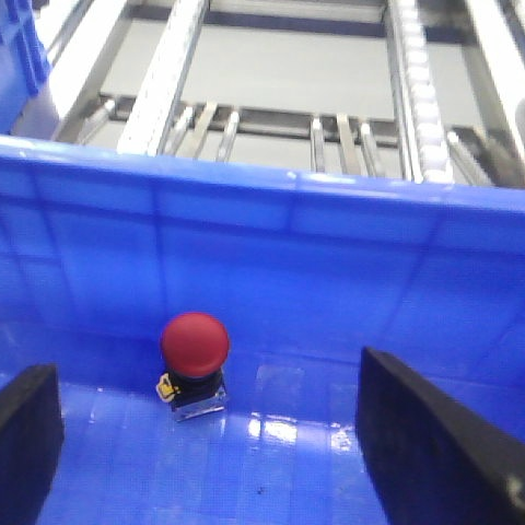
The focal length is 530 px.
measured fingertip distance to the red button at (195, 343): 0.175 m.
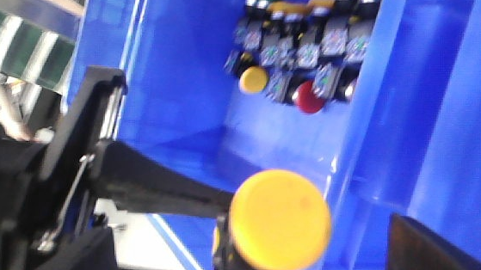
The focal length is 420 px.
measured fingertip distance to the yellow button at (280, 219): 0.035 m.
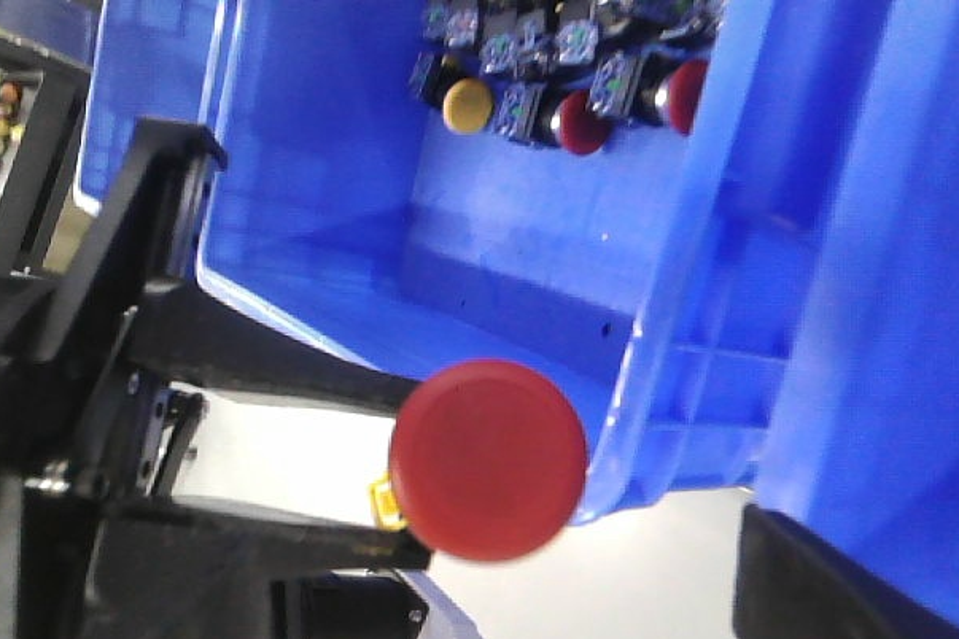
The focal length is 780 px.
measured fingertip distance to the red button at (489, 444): 0.027 m.
